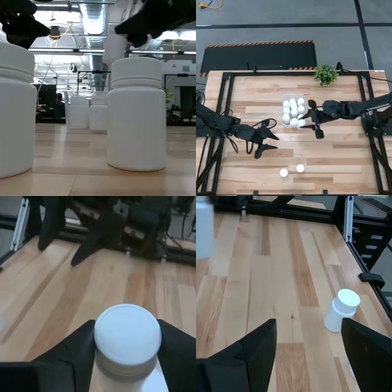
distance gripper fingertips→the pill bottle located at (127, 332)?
0.018 metres
